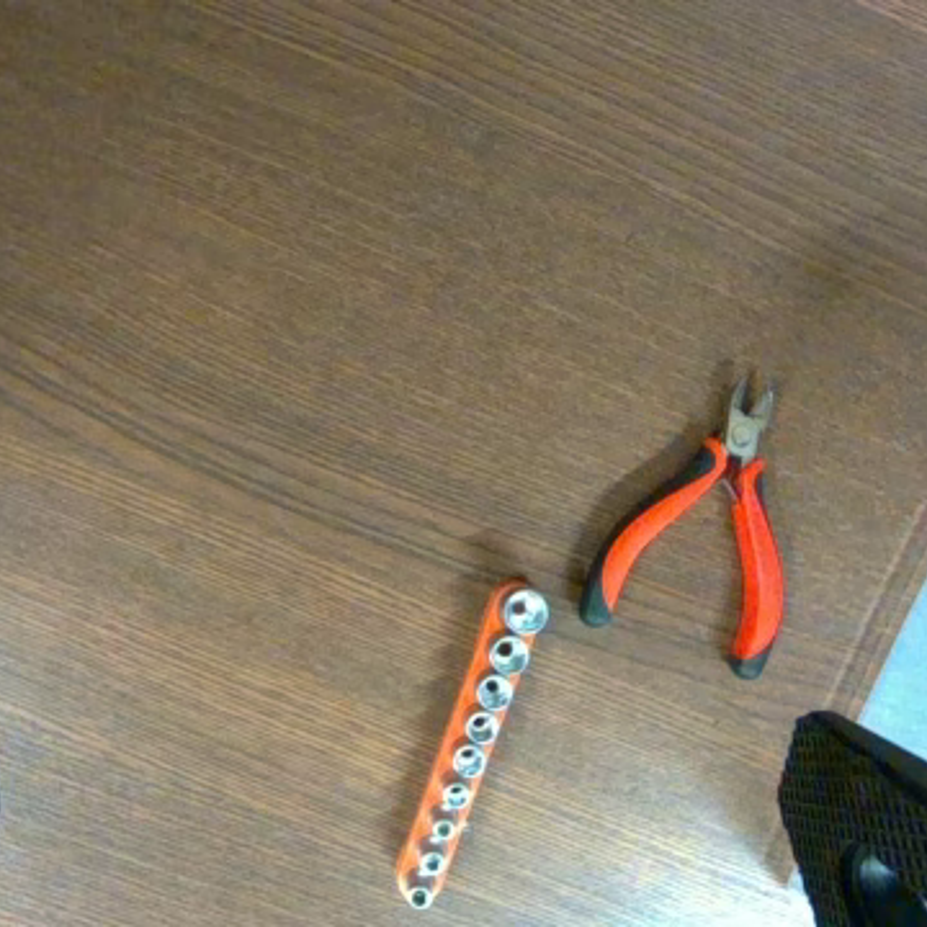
From the end effector fingertips to the pliers located at 727,464 it is 25.5 centimetres.
